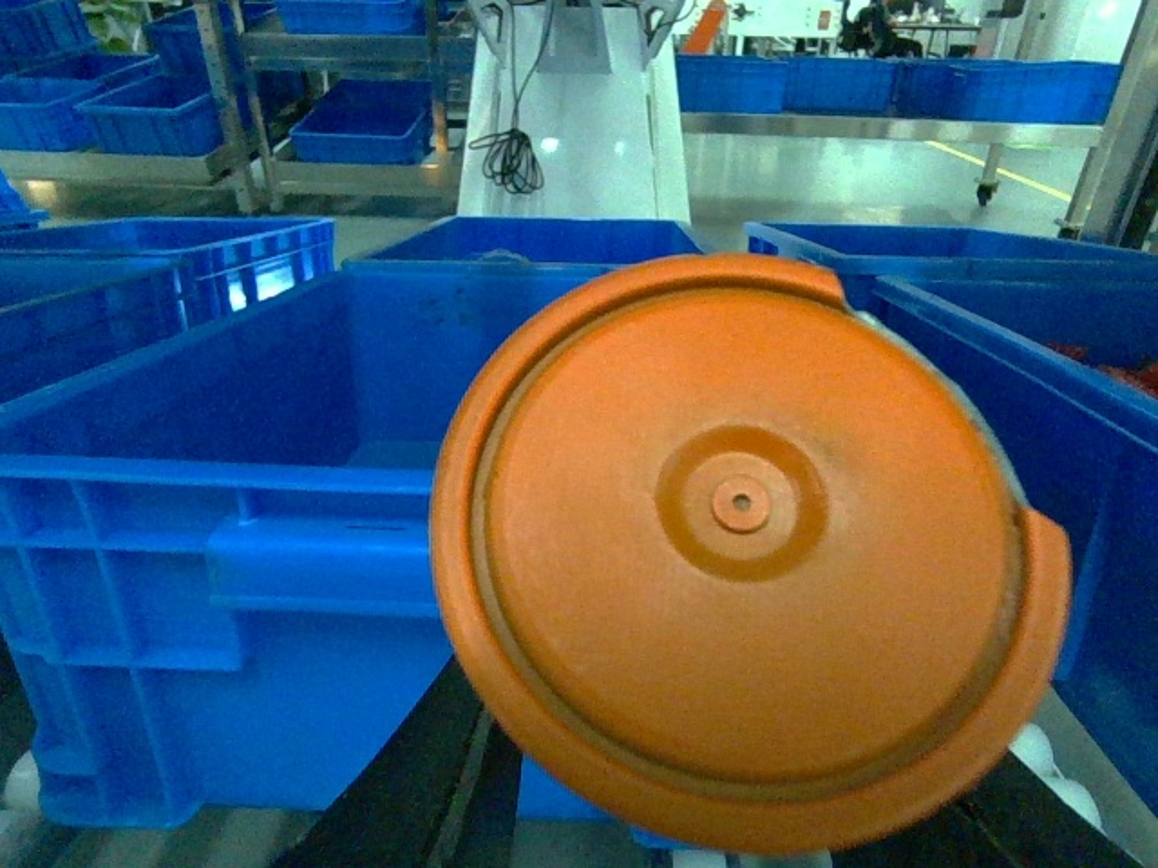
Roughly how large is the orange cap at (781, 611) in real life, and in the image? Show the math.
True size ~ 5.6 cm
Opposite edges: (509, 340), (961, 791)
Size in pixels = sqrt((961 - 509)**2 + (791 - 340)**2) = 639 px
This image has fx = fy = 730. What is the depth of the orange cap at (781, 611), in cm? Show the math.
Distance = focal length * true size / size in pixels = 730 * 5.6 / 639 = 6.4 cm
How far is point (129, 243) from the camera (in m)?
1.063
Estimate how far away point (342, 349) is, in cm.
62.9
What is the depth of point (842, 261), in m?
0.663
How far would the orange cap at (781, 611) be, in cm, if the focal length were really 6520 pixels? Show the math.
Distance = focal length * true size / size in pixels = 6520 * 5.6 / 639 = 57.1 cm
